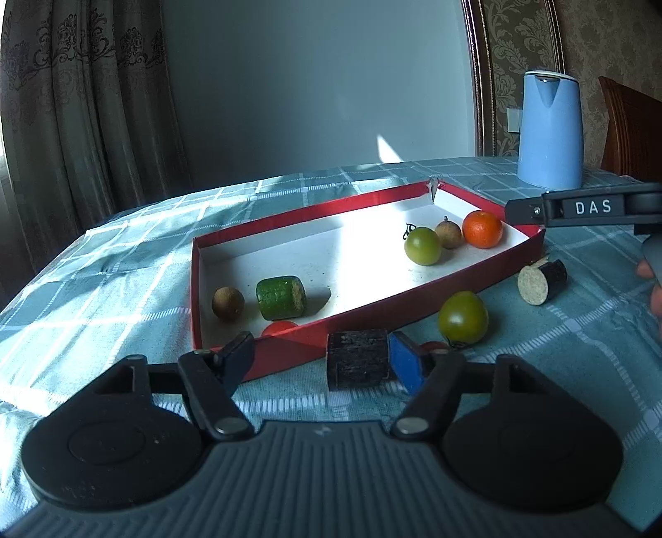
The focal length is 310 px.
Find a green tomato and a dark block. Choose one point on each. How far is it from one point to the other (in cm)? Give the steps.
Green tomato: at (423, 245), depth: about 26.6 cm
Dark block: at (357, 364), depth: about 14.6 cm
Gap in the image plane: about 9.8 cm
Depth gap = 26.6 - 14.6 = 12.0 cm
Straight-line distance = sqrt(gap in the image plane^2 + depth gap^2) = sqrt(9.8^2 + 12.0^2) = 15.5 cm
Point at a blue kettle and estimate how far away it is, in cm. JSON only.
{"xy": [550, 130], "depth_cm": 41.7}
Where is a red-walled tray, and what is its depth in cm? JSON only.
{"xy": [331, 207], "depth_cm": 36.1}
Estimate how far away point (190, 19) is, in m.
0.944
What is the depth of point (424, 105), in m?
1.011
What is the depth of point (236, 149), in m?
1.224
